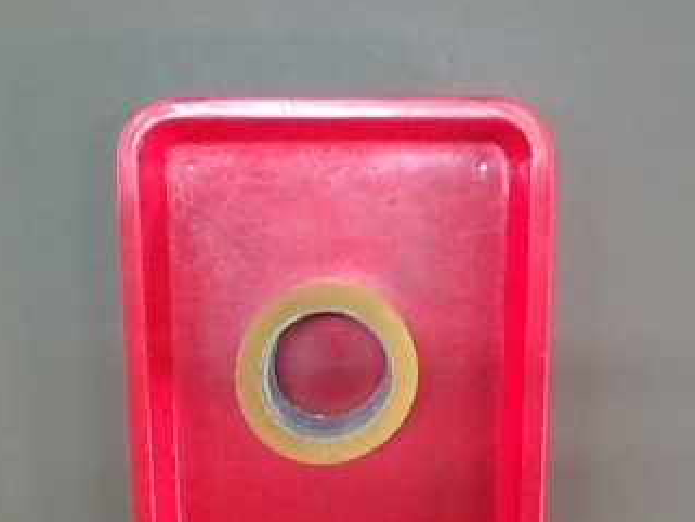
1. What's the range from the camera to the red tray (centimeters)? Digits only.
54.4
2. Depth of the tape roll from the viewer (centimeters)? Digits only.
51.5
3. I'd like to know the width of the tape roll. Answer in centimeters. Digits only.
10.9
